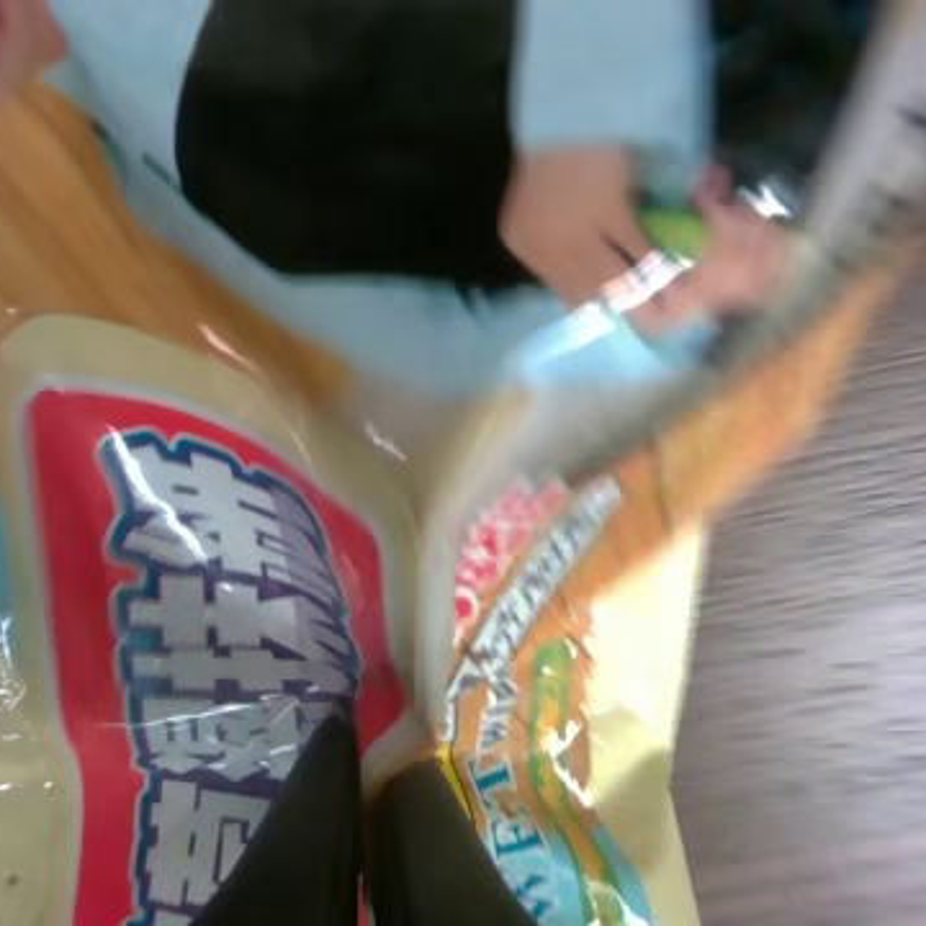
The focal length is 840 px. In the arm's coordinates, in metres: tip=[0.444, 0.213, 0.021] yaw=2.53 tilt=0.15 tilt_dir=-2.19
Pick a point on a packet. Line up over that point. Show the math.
Packet: at (227, 523)
Where the gripper would land: (364, 675)
Gap right in the picture ~ -0.019 m
Gap up in the picture ~ 0.021 m
Picture right, in the arm's axes = (cos(yaw), sin(yaw)) = (cos(2.53), sin(2.53)) = (-0.819, 0.574)
Picture up, in the arm's axes = (-sin(yaw), cos(yaw)) = (-0.574, -0.819)
Move = gap right * picture right + gap up * picture up = -0.019 * (-0.819, 0.574) + 0.021 * (-0.574, -0.819) = (0.004, -0.028) m
Goal = tip + move = (0.444, 0.213) + (0.004, -0.028) = (0.448, 0.185) m
Length of the move = sqrt(0.004**2 + (-0.028)**2) = 0.028 m
Lined up before moving (within 0.02 m)? 0.028 >= 0.02, so no
